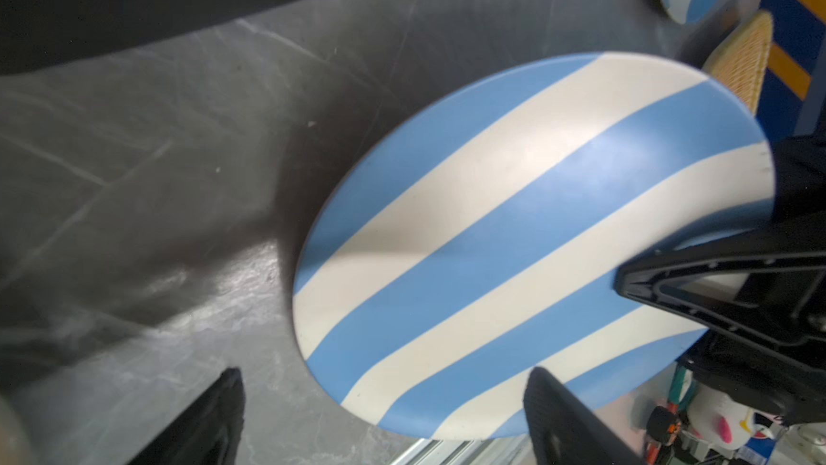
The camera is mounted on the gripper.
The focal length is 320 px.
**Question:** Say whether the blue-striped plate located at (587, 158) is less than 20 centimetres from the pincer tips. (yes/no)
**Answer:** Yes

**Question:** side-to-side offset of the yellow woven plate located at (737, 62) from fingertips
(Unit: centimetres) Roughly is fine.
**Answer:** Right 33 centimetres

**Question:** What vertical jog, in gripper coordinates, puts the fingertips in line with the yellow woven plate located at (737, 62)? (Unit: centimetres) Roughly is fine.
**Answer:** Up 6 centimetres

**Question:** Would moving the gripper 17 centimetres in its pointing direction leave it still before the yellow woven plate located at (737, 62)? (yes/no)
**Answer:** Yes

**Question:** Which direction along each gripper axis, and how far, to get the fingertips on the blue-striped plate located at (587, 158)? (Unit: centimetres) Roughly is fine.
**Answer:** Right 7 centimetres; up 5 centimetres; forward 4 centimetres

